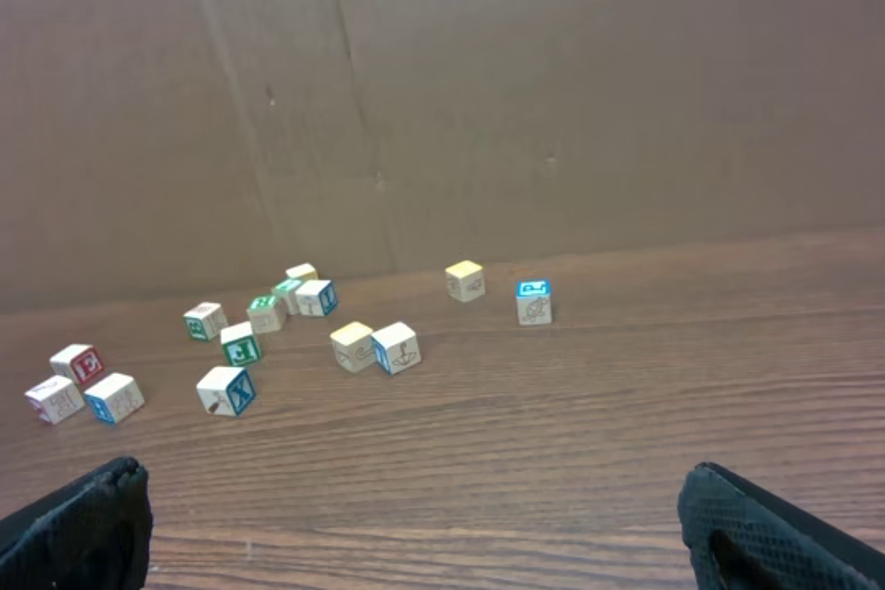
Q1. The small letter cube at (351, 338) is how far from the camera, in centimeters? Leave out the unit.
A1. 46.6

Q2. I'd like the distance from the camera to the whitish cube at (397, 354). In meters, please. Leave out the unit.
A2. 0.453

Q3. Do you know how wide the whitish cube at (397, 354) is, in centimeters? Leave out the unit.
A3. 3.8

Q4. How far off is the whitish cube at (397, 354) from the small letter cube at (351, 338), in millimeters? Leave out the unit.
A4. 45

